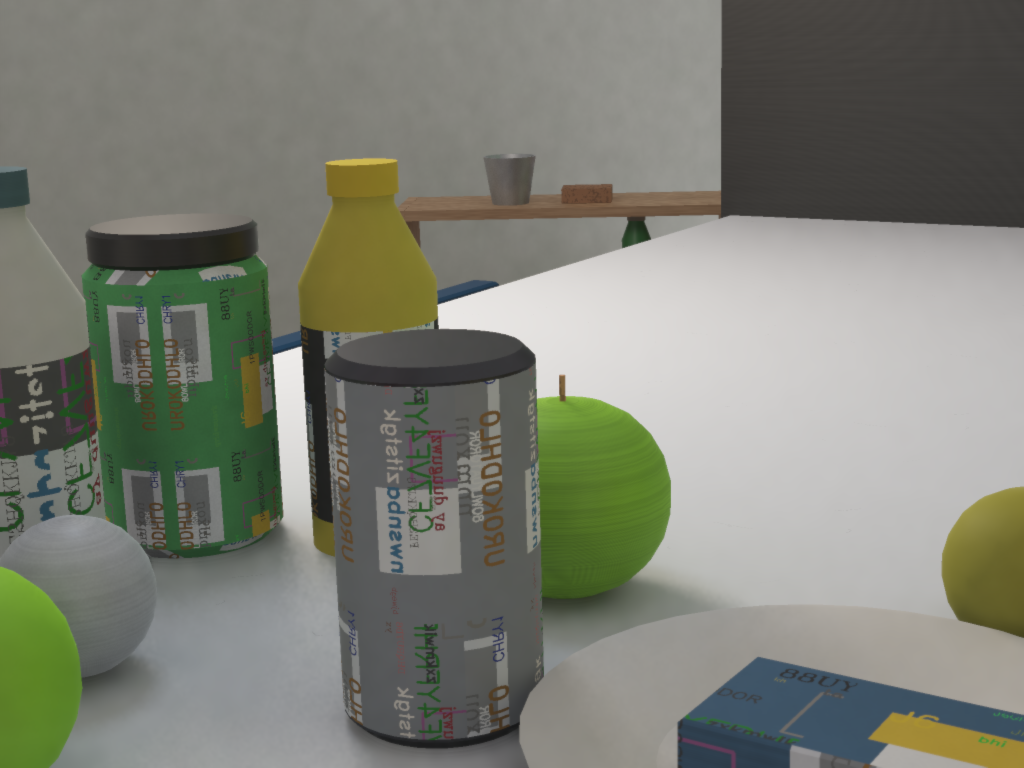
From where the picture was taken, the spot at column 598, row 380 is about 96.4 centimeters away.
The image puts the ball @ column 90, row 584 at a depth of 51.8 centimeters.
Relative to the camera, the can @ column 436, row 533 sits at a depth of 46.3 centimeters.
